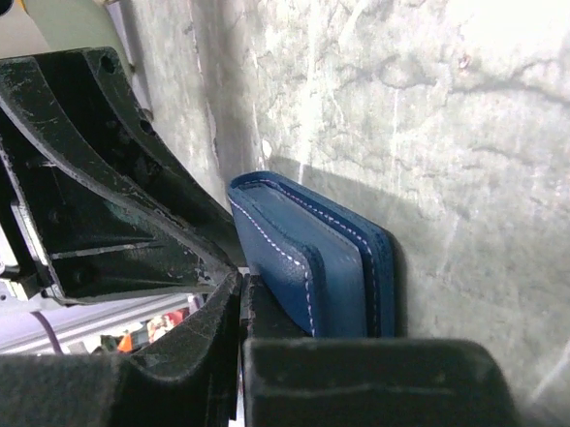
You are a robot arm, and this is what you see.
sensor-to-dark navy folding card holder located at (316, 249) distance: 9.2 centimeters
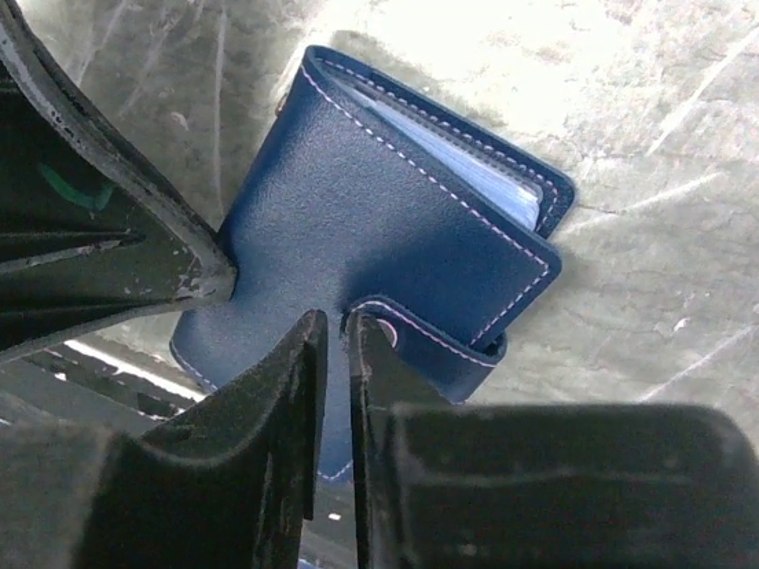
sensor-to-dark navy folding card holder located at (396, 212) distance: 14.4 centimeters
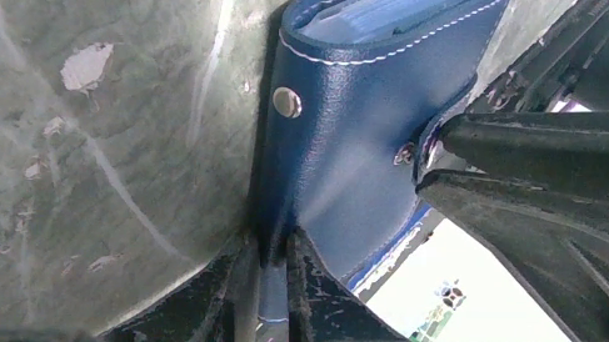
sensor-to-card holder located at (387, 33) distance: 11.3 centimeters
